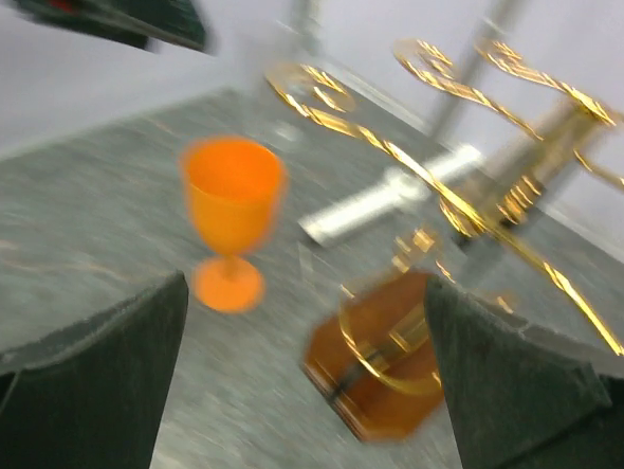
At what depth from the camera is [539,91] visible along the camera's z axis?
0.602 meters

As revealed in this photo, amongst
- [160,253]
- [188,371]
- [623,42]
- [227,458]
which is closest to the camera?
[227,458]

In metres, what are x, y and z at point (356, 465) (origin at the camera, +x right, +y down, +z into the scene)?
(0.039, 0.200, 0.354)

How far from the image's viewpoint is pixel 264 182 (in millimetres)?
373

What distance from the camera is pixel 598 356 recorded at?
0.077 metres

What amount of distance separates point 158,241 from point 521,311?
0.443 metres

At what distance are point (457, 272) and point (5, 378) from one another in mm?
520

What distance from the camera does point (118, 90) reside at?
676 millimetres

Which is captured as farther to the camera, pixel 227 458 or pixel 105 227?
pixel 105 227

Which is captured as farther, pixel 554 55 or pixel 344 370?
pixel 554 55

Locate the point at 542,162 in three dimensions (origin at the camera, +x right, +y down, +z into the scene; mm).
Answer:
(118, -37, 212)

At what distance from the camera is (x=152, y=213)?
1.626 feet

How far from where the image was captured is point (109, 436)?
0.090 m

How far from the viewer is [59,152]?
53.4 cm

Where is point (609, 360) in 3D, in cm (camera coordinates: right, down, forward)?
(5.3, 2.3, 7.3)

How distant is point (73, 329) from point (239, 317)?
1.120ft

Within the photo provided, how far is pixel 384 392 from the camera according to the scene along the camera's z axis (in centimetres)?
38.7

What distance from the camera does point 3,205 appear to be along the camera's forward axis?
1.518 ft

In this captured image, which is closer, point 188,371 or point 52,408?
point 52,408

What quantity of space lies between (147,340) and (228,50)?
2.559ft

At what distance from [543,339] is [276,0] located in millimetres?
849

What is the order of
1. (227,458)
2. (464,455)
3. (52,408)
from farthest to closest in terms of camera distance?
(227,458)
(464,455)
(52,408)
